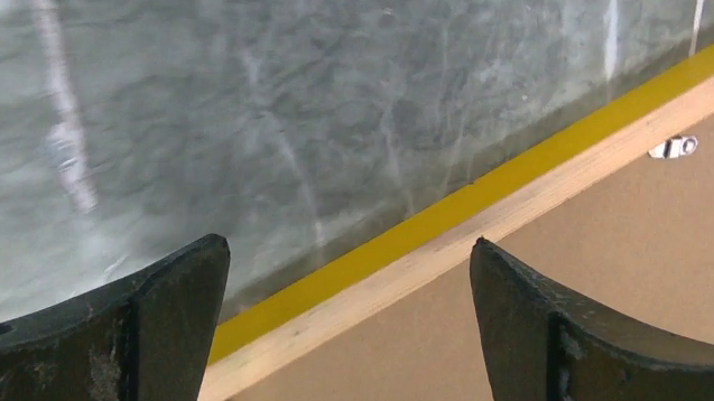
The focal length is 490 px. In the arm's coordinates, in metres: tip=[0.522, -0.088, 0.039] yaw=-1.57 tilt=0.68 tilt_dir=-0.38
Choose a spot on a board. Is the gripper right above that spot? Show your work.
Board: pixel (677, 277)
Where the gripper would land: (330, 223)
Gap right in the picture ≈ 0.168 m
Gap up in the picture ≈ -0.043 m
Picture right, in the arm's axes = (cos(yaw), sin(yaw)) = (cos(-1.57), sin(-1.57)) = (0.001, -1.000)
Picture up, in the arm's axes = (-sin(yaw), cos(yaw)) = (1.000, 0.001)
Move = gap right × picture right + gap up × picture up = 0.168 × (0.001, -1.000) + (-0.043) × (1.000, 0.001) = (-0.043, -0.168) m
Goal = tip + move = (0.522, -0.088) + (-0.043, -0.168) = (0.479, -0.256) m
Distance to move = √((-0.043)² + (-0.168)²) = 0.173 m
Lined up (within 0.02 m)? 0.173 ≥ 0.02, so no
